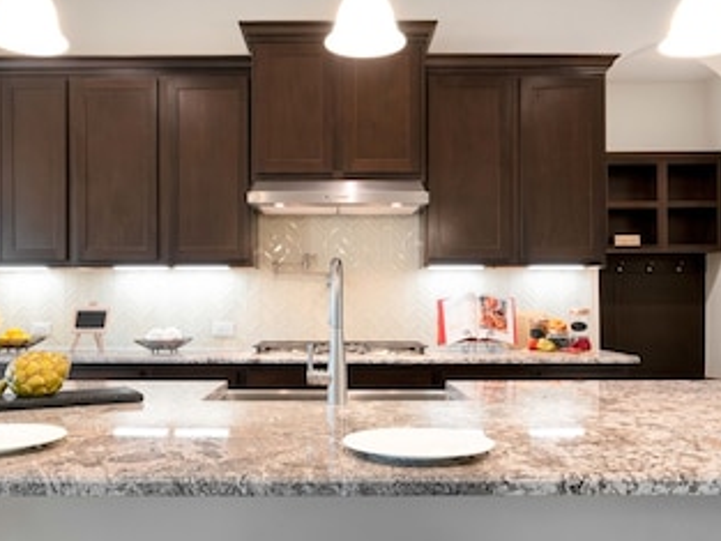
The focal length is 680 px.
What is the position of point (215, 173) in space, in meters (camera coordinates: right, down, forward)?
(-0.78, -0.51, 3.63)

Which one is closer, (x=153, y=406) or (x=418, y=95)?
(x=153, y=406)

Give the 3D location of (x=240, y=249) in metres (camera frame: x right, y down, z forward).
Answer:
(-0.64, -0.11, 3.62)

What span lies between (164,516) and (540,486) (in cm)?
83

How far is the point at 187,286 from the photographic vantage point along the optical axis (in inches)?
153

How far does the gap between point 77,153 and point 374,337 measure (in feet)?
6.30

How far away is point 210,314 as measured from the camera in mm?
3911

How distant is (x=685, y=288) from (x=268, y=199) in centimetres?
381

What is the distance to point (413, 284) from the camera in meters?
3.96

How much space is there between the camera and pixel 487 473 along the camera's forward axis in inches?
41.1

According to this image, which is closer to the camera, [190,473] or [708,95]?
[190,473]

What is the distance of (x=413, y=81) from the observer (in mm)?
3547

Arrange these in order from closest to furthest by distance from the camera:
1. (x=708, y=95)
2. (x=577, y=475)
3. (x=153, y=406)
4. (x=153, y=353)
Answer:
(x=577, y=475) < (x=153, y=406) < (x=153, y=353) < (x=708, y=95)

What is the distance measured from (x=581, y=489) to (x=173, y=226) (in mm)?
2975

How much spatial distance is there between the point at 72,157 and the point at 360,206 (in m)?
1.57

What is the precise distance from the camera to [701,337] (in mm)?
5556

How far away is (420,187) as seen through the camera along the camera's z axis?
3503 mm

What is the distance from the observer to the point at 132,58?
3614mm

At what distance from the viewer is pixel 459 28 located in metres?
3.96

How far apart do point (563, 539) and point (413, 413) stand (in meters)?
0.42

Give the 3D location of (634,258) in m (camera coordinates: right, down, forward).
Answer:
(2.22, -0.08, 5.61)

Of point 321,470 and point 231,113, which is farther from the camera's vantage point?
point 231,113

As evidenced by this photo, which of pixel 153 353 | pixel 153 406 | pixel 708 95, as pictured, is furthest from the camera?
pixel 708 95
